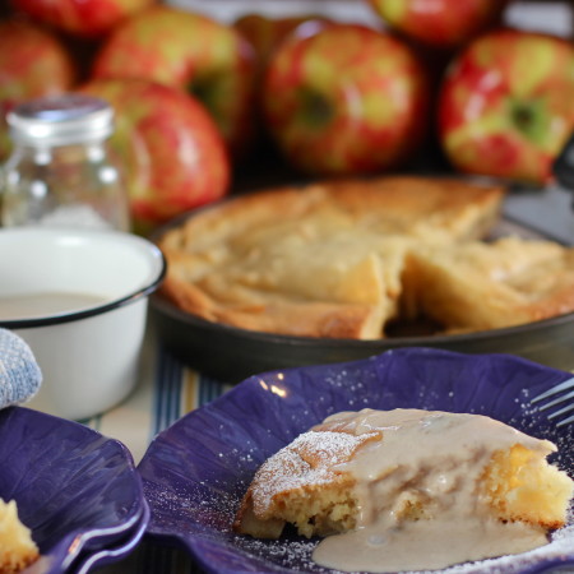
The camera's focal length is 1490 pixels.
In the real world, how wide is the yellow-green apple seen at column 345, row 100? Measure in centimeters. 8.0 centimeters
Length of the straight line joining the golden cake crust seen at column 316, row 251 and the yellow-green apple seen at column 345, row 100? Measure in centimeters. 13.9 centimeters
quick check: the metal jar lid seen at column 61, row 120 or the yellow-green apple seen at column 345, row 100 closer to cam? the metal jar lid
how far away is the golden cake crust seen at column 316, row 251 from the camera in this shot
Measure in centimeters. 66.9 centimeters
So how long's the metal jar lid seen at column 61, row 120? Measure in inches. 1.8 inches
